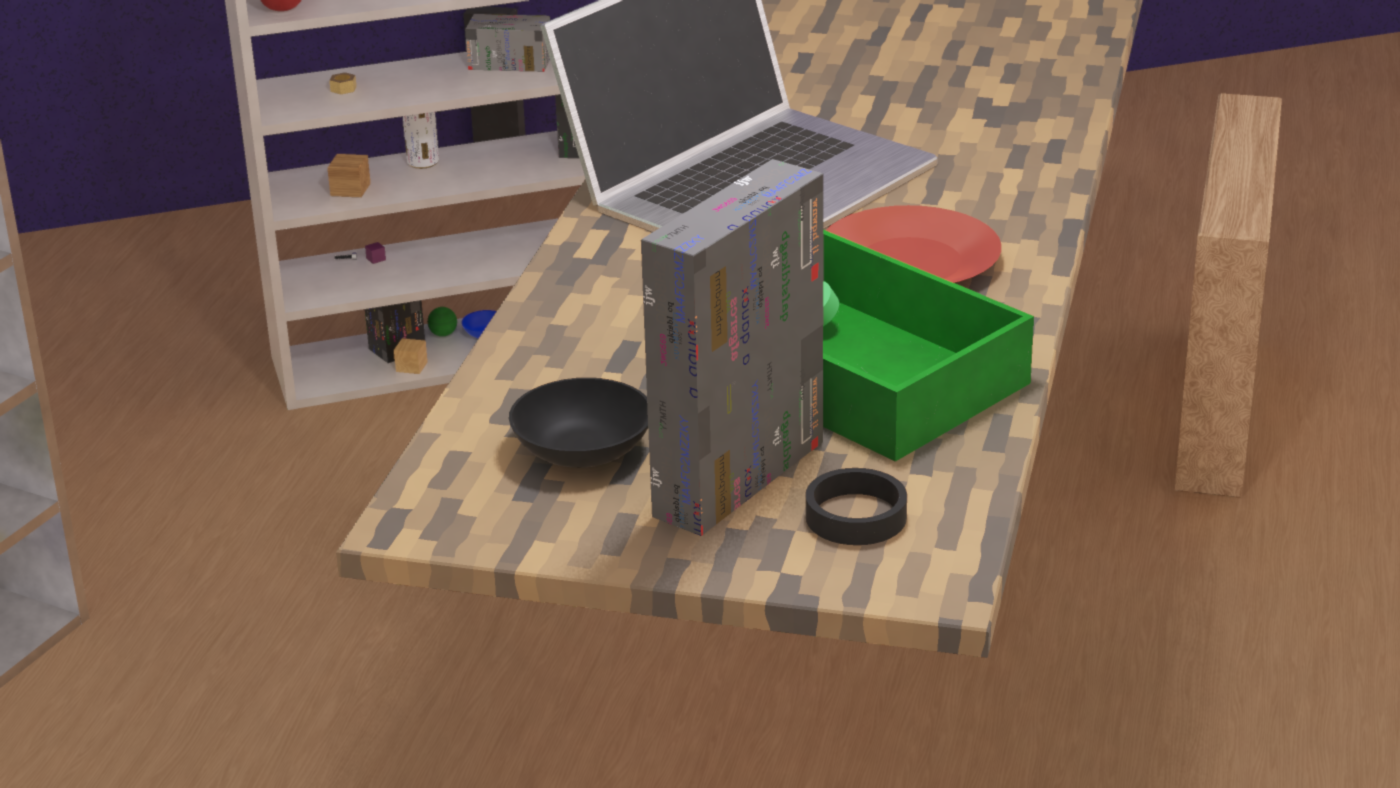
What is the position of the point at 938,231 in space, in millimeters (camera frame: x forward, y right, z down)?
(2615, 261, -178)

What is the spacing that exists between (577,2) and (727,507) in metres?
2.725

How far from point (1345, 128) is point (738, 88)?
2406 millimetres

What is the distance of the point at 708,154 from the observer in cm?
279.7

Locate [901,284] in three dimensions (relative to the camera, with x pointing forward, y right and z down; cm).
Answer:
(241.2, 20.4, -11.1)

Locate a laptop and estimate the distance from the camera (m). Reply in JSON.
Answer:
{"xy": [699, 111], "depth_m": 2.800}

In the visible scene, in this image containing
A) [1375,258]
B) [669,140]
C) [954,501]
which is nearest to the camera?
[954,501]

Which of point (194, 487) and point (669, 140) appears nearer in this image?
point (669, 140)

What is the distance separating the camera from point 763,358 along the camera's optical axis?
2.121 meters

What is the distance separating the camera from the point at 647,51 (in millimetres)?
2739

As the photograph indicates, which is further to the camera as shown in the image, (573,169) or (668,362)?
(573,169)

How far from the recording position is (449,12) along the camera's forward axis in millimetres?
4643

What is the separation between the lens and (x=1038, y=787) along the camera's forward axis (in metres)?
3.109

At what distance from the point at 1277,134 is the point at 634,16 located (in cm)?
145.4

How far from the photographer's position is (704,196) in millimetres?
2697

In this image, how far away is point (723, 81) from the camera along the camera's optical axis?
2.828 metres

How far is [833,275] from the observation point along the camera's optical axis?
2.482m

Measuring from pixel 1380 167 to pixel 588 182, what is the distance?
251.4cm
